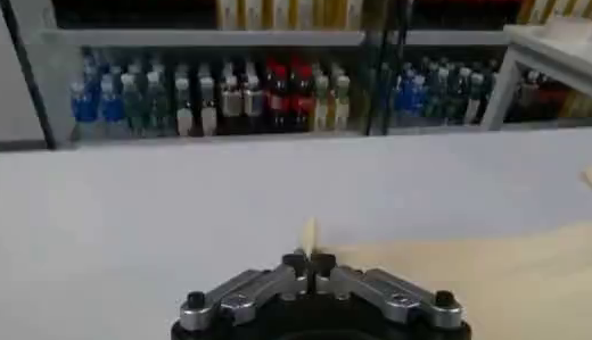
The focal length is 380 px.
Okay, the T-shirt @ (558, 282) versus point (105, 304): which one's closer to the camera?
point (105, 304)

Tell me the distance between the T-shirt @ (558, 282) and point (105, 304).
31.6 cm

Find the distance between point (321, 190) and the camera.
35.1 cm

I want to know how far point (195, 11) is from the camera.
104.8 cm

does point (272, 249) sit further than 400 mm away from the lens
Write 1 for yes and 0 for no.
0

